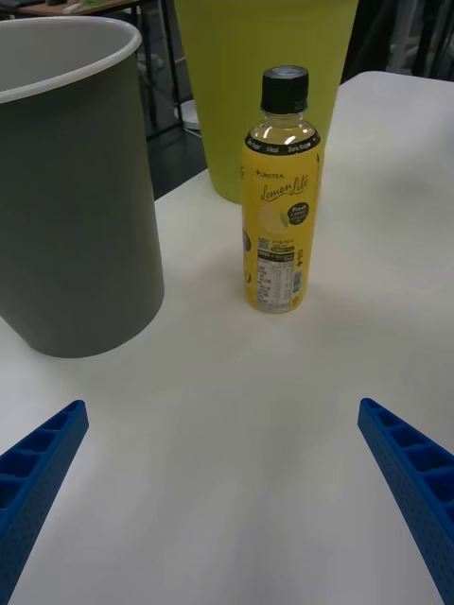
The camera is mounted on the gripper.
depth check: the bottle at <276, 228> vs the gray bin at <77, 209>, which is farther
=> the bottle
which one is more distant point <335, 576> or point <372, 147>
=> point <372, 147>
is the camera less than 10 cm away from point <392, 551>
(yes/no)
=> no
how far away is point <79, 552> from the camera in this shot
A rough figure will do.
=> approx. 24 cm
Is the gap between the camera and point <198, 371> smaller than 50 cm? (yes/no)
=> yes
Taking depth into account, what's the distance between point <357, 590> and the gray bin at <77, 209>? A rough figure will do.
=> approx. 29 cm
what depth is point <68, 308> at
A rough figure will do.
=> approx. 30 cm
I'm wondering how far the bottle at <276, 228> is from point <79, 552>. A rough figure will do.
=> approx. 27 cm
